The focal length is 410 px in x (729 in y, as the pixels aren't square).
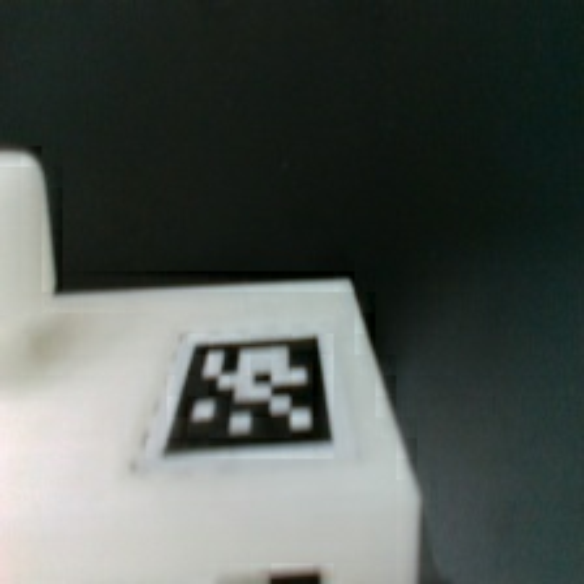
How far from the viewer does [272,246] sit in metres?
0.089

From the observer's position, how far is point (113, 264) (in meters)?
0.088

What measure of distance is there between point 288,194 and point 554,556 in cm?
8.5

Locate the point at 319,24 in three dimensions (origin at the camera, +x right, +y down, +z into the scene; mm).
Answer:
(5, -30, 83)

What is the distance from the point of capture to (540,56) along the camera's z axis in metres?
0.086

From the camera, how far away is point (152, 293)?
0.286 ft

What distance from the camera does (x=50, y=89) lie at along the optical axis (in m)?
0.083

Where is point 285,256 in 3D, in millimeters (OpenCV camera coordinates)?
(-2, -4, 90)

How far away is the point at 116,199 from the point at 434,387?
0.244ft

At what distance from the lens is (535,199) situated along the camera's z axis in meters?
0.090

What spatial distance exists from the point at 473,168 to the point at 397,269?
2.0cm

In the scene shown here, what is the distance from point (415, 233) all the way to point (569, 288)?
37 mm

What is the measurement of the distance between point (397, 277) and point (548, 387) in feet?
0.131

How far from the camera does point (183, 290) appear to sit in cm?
8.8

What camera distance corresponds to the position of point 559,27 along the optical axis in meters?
0.085

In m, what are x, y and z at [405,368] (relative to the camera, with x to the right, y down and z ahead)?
(0.025, 0.011, 0.095)

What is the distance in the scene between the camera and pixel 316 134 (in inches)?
3.39
